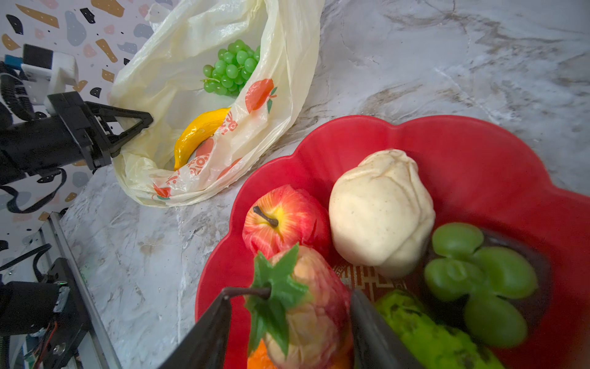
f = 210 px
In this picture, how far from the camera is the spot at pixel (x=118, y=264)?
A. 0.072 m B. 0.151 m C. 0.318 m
C. 0.318 m
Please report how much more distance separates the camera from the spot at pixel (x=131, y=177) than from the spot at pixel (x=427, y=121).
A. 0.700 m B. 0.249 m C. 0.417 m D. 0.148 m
D. 0.148 m
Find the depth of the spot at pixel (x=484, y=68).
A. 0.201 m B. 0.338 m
A. 0.201 m
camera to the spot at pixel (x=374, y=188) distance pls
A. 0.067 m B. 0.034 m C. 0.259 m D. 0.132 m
D. 0.132 m
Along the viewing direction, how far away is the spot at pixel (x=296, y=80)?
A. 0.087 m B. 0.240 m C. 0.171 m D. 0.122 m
B. 0.240 m
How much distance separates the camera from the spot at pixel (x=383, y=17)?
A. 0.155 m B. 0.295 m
B. 0.295 m
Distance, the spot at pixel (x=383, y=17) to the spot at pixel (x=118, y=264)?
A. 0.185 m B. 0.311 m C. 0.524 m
C. 0.524 m
